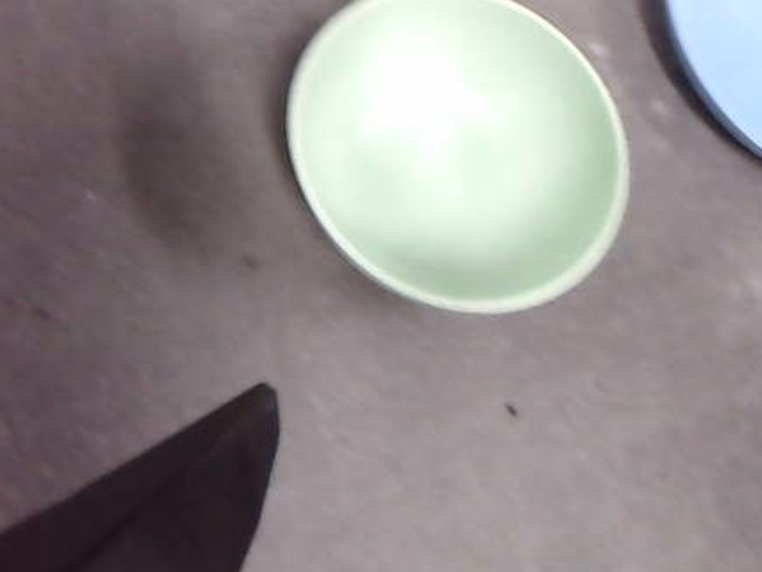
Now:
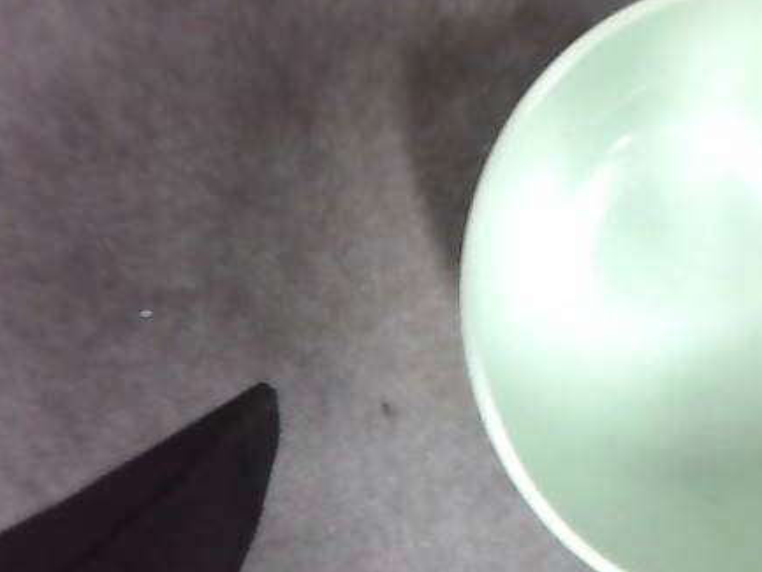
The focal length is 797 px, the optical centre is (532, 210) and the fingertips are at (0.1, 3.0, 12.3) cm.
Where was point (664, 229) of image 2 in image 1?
[416, 153]
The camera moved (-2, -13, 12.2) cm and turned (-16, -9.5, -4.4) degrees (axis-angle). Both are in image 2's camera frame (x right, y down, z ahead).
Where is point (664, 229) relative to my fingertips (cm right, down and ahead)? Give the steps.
Match in image 1: (416, 153)
Lens distortion: small
Without the rotation = (416, 153) rotated by (16, 9.5, 4.4) degrees = (561, -84)
Shift in y = -84 − 229 = -313 px
Pixels from centre = -84 − 210 = -294 px
Depth = (focal length × move down − pixels from centre × move ahead) ÷ shift = (797 × (-13) − (-294) × 12.2) ÷ (-313) = (-10361 − (-3586.8)) ÷ (-313) = -6774.2 ÷ (-313) = 21.6 cm
Right of the camera = (x − centre x) × depth ÷ focal length = (664 − 532) × 21.6 ÷ 797 = 3.6 cm
Down from the camera = (y − centre y) × depth ÷ focal length = (229 − 210) × 21.6 ÷ 797 = 0.5 cm
Offset = (right, down, depth) − fingertips = (3.6, 0.5, 21.6) − (0.1, 3.0, 12.3) = (3.5, -2.5, 9.3) cm
Between the fingers? no
